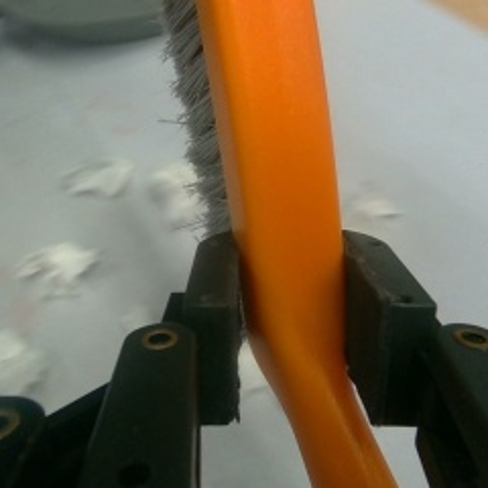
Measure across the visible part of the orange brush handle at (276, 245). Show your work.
True size ≈ 2.1 cm
Edges: (241, 252), (340, 235)
Apparent size = sqrt((340 - 241)^2 + (252 - 235)^2) = 100 px
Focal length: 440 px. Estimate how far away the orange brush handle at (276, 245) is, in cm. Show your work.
Distance = focal length * true size / apparent size = 440 * 2.1 / 100 = 9.2 cm
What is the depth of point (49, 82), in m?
0.345
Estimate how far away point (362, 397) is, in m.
0.084
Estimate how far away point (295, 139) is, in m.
0.088
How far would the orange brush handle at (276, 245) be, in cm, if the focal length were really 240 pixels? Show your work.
Distance = focal length * true size / apparent size = 240 * 2.1 / 100 = 5.0 cm
